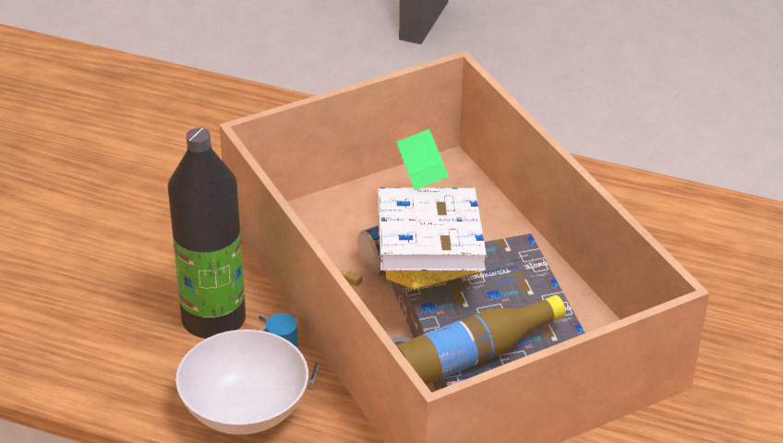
What is the distance between the camera and the bottle at x=207, y=240? Use m. 2.03 m
What's the distance between the bottle at x=207, y=240 and the block at x=422, y=160? Use m. 0.35 m
How far from the camera would you say the block at x=422, y=160 is? Use m. 2.21 m
